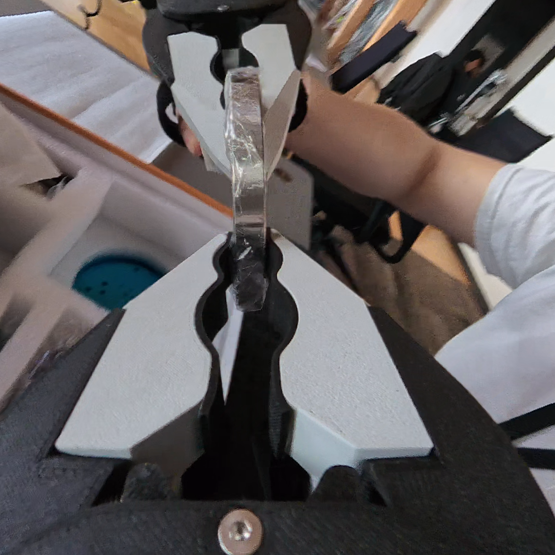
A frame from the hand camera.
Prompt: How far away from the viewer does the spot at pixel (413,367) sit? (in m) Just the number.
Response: 0.081

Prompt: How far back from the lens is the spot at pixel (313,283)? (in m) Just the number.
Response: 0.105

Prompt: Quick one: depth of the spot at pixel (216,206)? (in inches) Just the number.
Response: 13.5

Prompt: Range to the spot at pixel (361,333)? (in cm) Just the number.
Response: 8.9

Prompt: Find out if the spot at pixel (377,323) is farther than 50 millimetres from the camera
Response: yes

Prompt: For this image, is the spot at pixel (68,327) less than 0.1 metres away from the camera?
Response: no

